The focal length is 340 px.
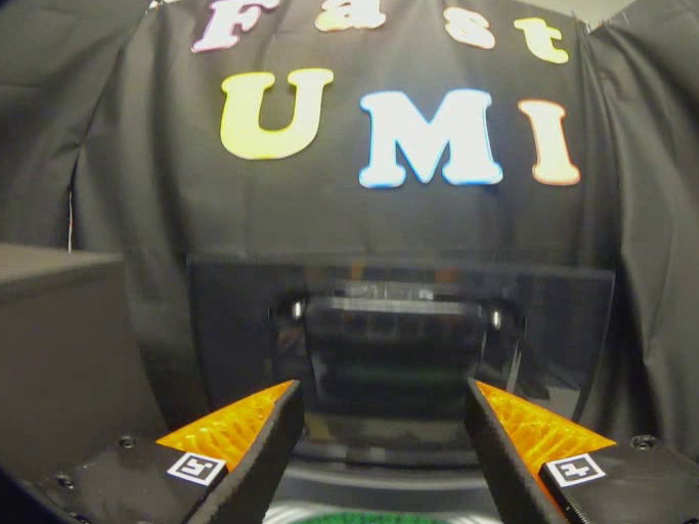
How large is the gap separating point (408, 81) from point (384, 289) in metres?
0.82

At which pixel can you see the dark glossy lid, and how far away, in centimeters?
[400, 339], 23.2 centimeters

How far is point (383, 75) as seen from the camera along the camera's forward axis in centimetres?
79.8

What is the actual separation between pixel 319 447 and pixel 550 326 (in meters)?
0.24

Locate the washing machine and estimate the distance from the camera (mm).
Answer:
(385,497), 234 mm

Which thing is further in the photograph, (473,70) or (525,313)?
(473,70)

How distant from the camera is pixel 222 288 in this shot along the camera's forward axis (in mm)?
266

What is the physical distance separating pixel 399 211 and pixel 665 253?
0.70 metres

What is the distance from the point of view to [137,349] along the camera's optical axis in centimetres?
29.9

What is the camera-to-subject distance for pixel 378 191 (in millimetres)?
803

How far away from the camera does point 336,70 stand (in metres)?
0.82

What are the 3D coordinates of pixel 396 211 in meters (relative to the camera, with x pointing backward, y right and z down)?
(-0.795, 0.112, -0.140)

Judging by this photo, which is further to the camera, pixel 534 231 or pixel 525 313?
pixel 534 231

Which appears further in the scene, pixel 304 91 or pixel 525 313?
pixel 304 91

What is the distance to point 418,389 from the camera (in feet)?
0.80

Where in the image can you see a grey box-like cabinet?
(22, 334)

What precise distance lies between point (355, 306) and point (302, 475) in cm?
21.3

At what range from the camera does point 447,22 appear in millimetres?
787

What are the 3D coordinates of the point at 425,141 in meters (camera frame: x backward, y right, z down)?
(-0.783, 0.185, -0.350)

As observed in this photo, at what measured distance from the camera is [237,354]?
26.6 cm
